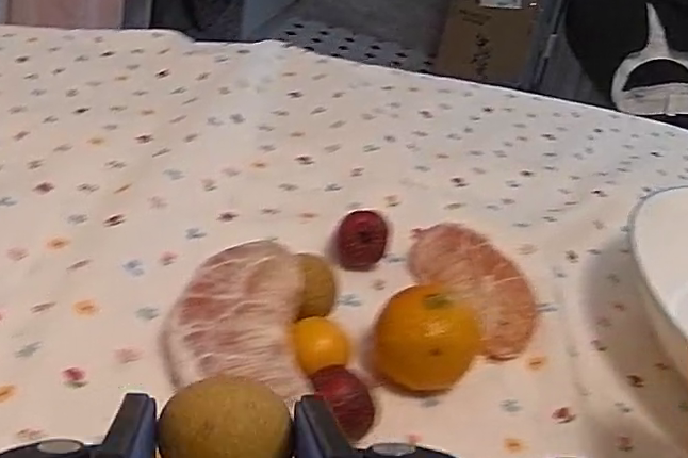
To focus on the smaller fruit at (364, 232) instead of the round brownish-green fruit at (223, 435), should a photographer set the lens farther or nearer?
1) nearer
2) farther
2)
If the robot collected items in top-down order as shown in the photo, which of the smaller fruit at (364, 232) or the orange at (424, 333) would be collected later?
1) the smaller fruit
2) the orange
2)
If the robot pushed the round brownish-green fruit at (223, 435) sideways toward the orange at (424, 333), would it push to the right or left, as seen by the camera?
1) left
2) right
2)
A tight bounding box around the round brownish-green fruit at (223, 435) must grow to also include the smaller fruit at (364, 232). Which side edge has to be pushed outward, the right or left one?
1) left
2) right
2)
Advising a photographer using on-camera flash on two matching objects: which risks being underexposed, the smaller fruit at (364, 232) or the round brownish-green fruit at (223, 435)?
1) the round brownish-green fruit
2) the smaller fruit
2)
